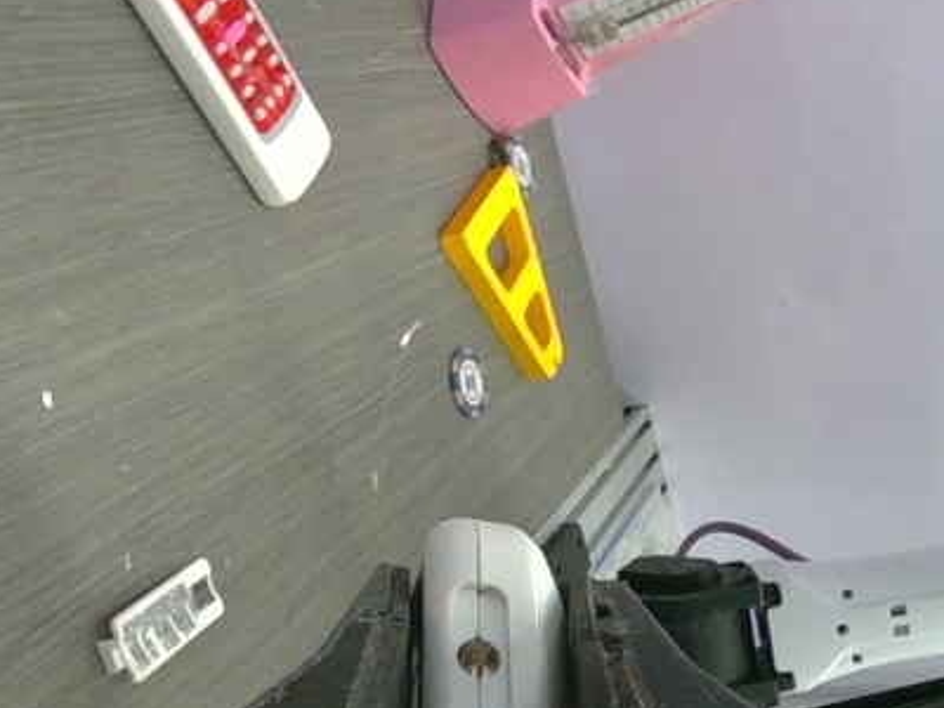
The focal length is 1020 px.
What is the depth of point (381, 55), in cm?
54.6
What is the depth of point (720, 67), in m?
0.743
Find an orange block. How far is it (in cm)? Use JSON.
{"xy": [489, 239], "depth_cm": 62.9}
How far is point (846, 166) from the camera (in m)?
0.738
